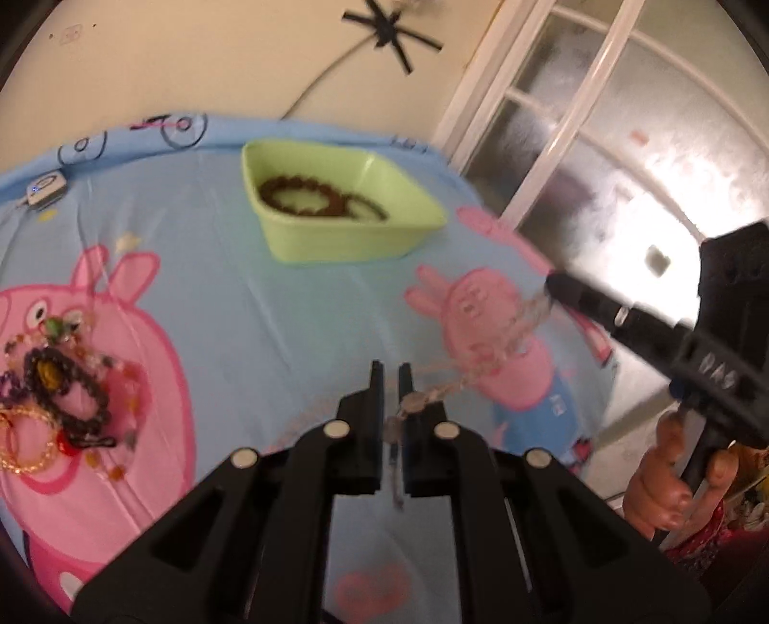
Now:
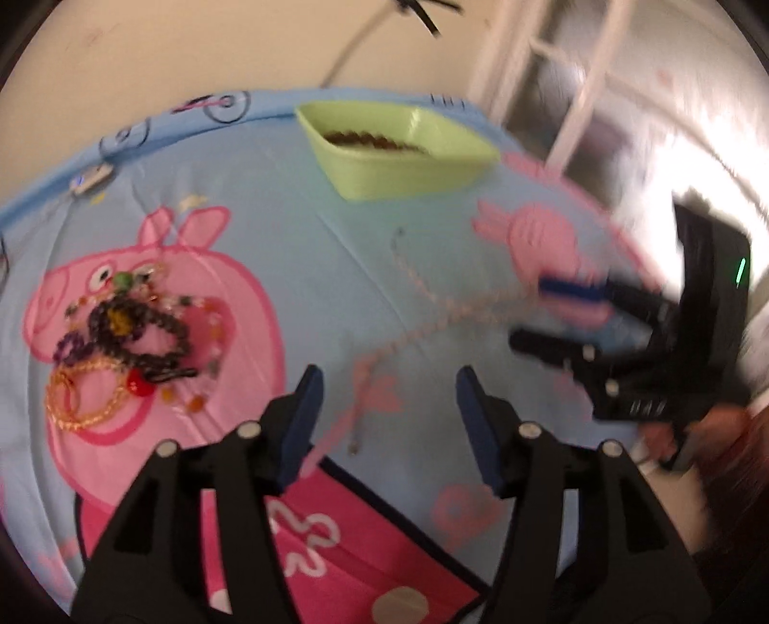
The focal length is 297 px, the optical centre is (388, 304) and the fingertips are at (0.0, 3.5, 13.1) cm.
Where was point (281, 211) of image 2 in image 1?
[208, 269]
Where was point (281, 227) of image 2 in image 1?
[205, 288]
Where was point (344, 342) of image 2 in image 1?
[252, 430]
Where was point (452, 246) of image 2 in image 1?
[379, 321]
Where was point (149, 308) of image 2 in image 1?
[75, 365]
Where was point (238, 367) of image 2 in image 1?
[152, 444]
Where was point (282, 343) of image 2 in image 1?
[194, 426]
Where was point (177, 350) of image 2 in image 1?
[97, 418]
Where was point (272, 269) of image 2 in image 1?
[190, 338]
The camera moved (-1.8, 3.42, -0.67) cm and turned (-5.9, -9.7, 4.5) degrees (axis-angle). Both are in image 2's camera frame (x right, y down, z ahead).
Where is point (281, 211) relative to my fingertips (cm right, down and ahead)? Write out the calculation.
In image 1: (208, 269)
Lens distortion: too large to triangulate
Estimated depth ≈ 21.1 cm
Right of the camera ≈ -8.2 cm
Down from the camera ≈ -7.2 cm
From the fingertips = (right, down, depth) - fingertips = (-8.2, -7.2, 21.1) - (0.0, 3.5, 13.1) = (-8.2, -10.7, 8.0) cm
Between the fingers? no
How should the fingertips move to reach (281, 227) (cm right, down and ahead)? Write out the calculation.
In image 1: (205, 288)
Lens distortion: too large to triangulate
Estimated depth ≈ 19.9 cm
Right of the camera ≈ -7.7 cm
Down from the camera ≈ -5.6 cm
From the fingertips = (right, down, depth) - fingertips = (-7.7, -5.6, 19.9) - (0.0, 3.5, 13.1) = (-7.7, -9.1, 6.8) cm
Between the fingers? no
